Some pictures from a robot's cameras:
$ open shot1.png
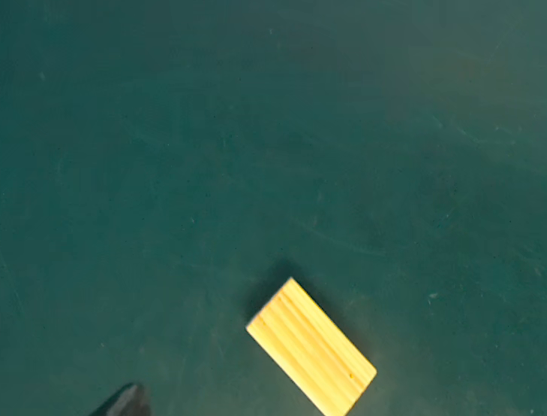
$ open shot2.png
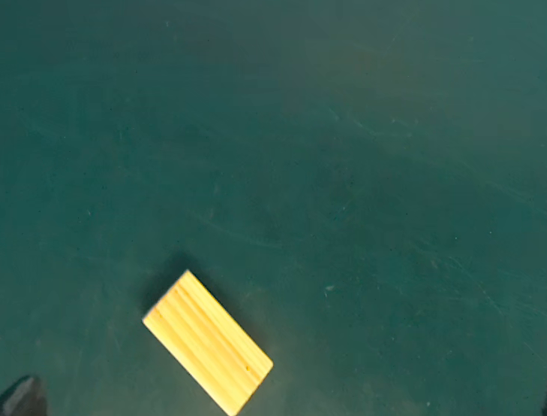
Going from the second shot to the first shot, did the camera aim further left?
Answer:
yes
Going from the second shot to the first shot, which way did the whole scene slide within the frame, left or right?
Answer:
right
